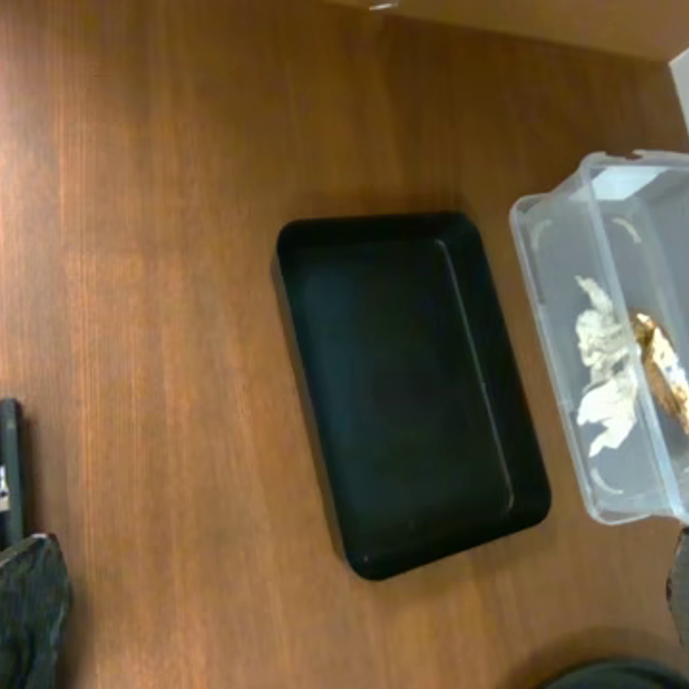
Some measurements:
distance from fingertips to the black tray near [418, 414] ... 43.0cm
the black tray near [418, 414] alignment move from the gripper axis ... right by 3.5cm, down by 21.0cm
